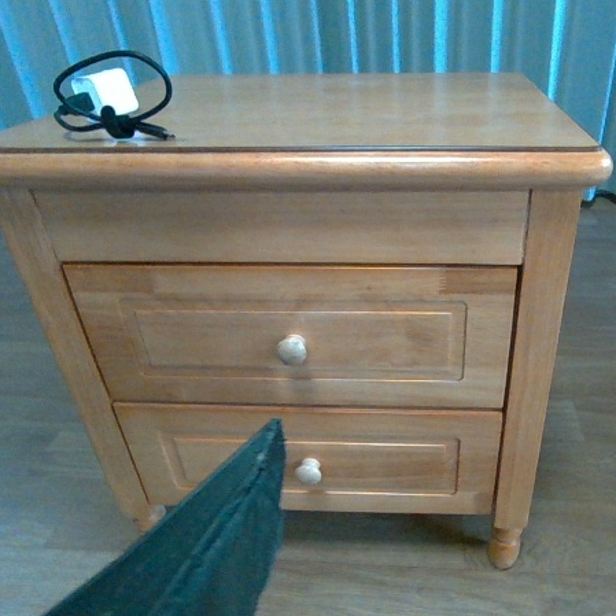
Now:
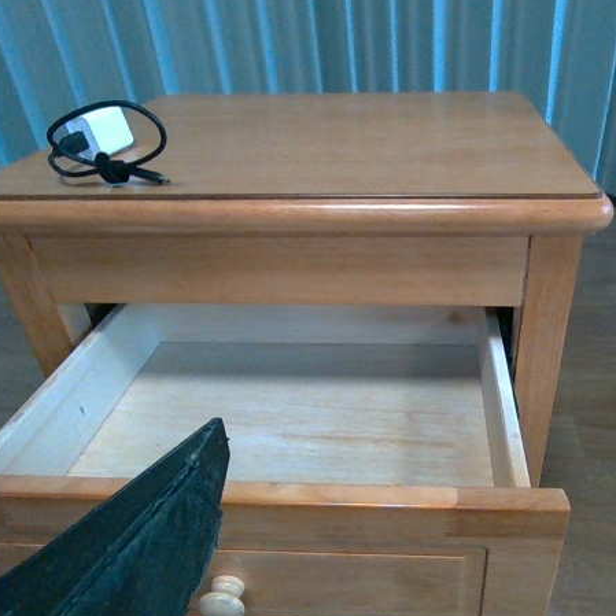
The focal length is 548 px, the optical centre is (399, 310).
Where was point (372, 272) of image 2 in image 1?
[374, 228]
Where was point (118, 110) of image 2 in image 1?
[124, 69]
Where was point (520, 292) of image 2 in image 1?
[521, 250]
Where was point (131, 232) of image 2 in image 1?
[134, 186]
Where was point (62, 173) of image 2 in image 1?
[67, 128]
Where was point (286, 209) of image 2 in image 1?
[289, 161]
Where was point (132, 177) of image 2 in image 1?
[137, 133]
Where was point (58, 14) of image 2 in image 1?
[62, 7]
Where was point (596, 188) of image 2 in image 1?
[595, 143]
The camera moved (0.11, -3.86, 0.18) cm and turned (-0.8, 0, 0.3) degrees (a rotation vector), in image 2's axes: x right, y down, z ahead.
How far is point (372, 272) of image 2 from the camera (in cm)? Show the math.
Match in image 1: (374, 228)
Lens distortion: small
Without the rotation = (374, 228) rotated by (0.8, 0, -0.3) degrees = (373, 220)
Parallax in y = 220 - 272 = -52 px
Pixels from centre = 220 - 310 = -90 px
Depth = (focal length * move down - pixels from centre * move ahead) / parallax = (548 * (-3.86) - (-90) * 0.18) / (-52) = (-2115.28 - (-16.2)) / (-52) = -2099.08 / (-52) = 40.4 cm
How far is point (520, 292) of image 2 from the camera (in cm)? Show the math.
Match in image 1: (521, 250)
Lens distortion: small
Without the rotation = (521, 250) rotated by (0.8, 0, -0.3) degrees = (521, 242)
Parallax in y = 242 - 292 = -50 px
Pixels from centre = 242 - 310 = -68 px
Depth = (focal length * move down - pixels from centre * move ahead) / parallax = (548 * (-3.86) - (-68) * 0.18) / (-50) = (-2115.28 - (-12.24)) / (-50) = -2103.04 / (-50) = 42.1 cm
